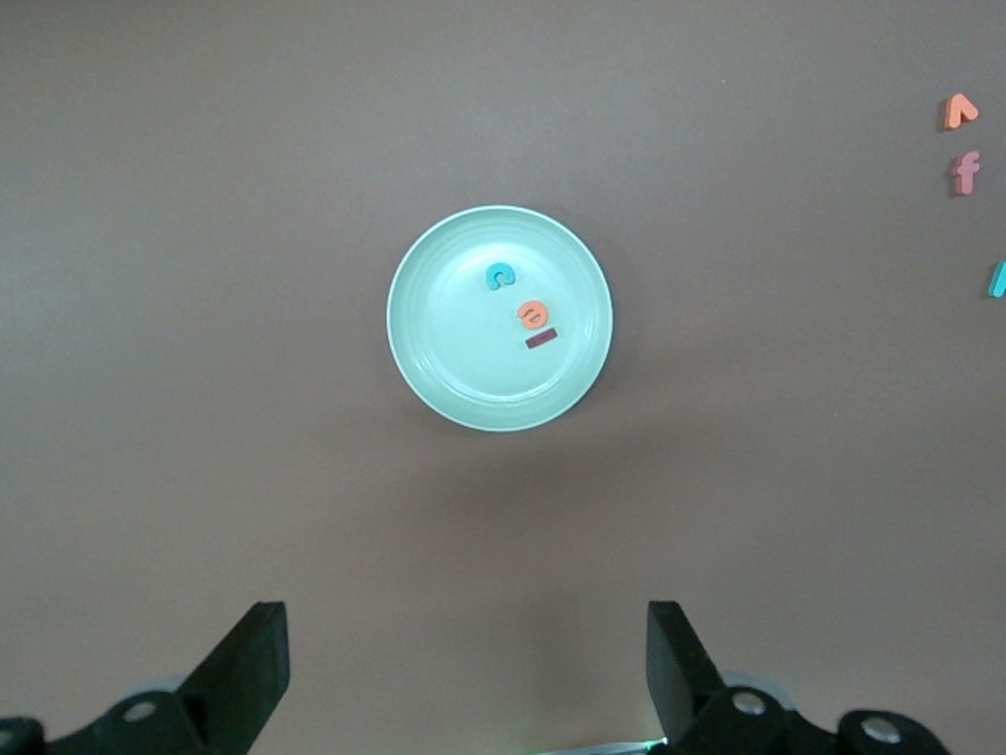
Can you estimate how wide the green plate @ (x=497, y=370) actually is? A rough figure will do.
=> Best guess: 8 in.
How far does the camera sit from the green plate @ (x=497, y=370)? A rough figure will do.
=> Approximately 22 in.
